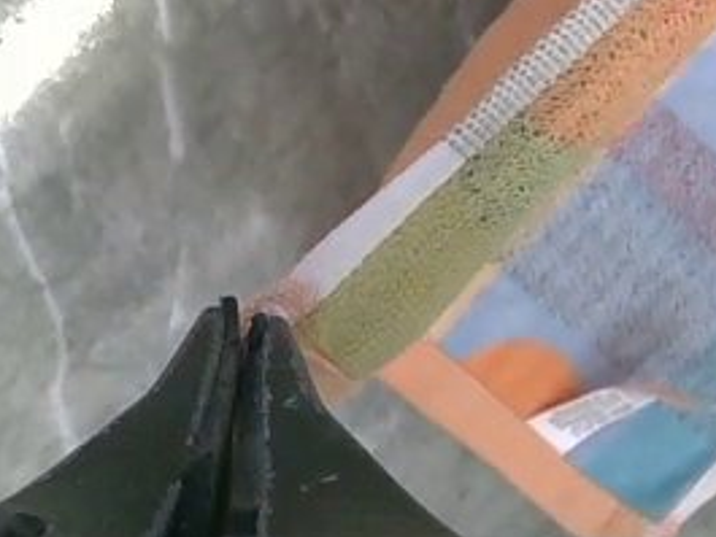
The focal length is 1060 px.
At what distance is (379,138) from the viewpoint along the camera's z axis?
0.876ft

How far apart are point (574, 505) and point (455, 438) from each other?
0.130 feet

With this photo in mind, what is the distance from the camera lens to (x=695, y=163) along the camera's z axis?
0.275m

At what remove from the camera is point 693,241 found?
28.2 cm

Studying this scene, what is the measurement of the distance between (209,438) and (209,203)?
170mm

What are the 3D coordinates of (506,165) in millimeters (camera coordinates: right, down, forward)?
(22, -15, 158)

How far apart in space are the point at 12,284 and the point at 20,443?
0.141ft

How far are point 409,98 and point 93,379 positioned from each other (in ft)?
0.355

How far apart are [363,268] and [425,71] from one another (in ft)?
0.398

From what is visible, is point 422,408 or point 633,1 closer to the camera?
point 633,1

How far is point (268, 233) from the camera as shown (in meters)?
0.268

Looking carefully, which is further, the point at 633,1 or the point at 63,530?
the point at 633,1

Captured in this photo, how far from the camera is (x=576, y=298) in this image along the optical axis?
28.0 cm

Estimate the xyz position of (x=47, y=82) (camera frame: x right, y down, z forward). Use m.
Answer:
(-0.075, -0.045, 0.249)

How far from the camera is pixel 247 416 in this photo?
0.108 m

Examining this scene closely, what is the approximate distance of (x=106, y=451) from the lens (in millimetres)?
94

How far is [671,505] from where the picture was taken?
306mm

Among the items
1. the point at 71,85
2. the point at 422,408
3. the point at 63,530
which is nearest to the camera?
the point at 63,530

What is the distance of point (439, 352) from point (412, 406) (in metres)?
0.019

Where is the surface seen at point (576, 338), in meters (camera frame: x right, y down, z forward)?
(0.057, 0.018, 0.284)

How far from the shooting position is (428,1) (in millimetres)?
260

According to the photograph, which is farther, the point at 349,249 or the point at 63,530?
the point at 349,249

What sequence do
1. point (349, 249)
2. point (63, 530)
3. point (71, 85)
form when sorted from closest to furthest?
point (63, 530) → point (349, 249) → point (71, 85)
